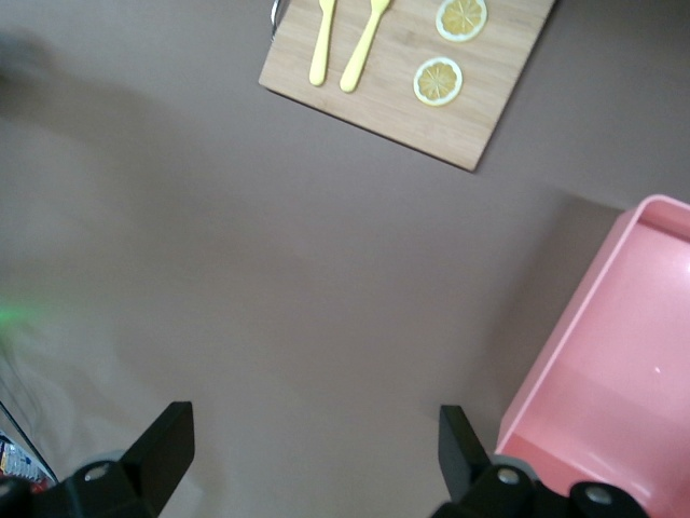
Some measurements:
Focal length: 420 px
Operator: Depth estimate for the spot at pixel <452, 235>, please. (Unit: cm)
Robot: Somewhere near 53.6 centimeters.
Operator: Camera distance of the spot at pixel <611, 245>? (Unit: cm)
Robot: 41.9 centimeters, roughly.
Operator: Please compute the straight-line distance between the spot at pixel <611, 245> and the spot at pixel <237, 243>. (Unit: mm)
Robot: The distance is about 493 millimeters.
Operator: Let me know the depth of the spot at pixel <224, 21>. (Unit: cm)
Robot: The depth is 62.7 centimeters.
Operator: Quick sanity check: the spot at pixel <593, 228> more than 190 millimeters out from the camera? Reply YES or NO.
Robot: YES
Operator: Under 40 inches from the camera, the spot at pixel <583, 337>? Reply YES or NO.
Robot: YES
